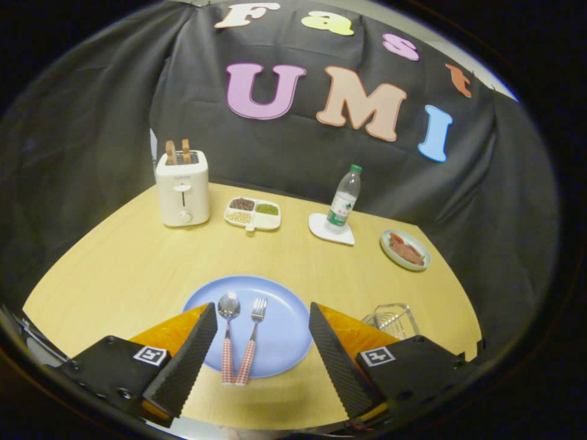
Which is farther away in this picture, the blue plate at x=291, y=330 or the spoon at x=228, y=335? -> The blue plate.
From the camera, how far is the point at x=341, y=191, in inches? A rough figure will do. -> Approx. 22in.
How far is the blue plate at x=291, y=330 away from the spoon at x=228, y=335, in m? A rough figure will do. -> Approx. 0.10m.
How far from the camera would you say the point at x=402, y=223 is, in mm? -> Approx. 866mm.
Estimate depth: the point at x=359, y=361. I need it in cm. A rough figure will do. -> Approx. 6cm.
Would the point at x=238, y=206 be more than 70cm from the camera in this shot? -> No.
